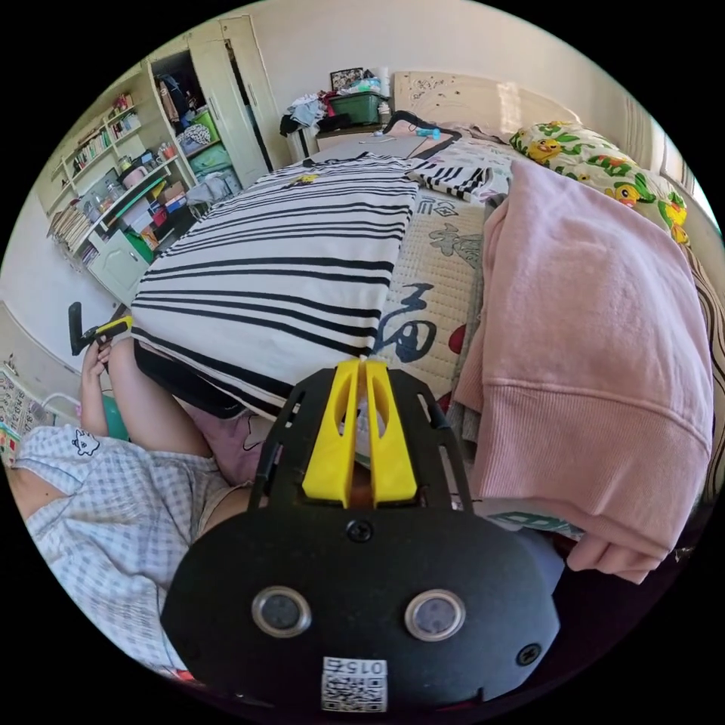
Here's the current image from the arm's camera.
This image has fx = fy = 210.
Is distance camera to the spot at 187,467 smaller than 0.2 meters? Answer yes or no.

no

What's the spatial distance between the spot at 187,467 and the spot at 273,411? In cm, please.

45.2 centimeters

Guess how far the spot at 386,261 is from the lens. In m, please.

0.219 meters

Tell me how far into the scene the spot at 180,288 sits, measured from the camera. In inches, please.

10.5 inches

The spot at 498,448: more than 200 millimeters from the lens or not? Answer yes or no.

no

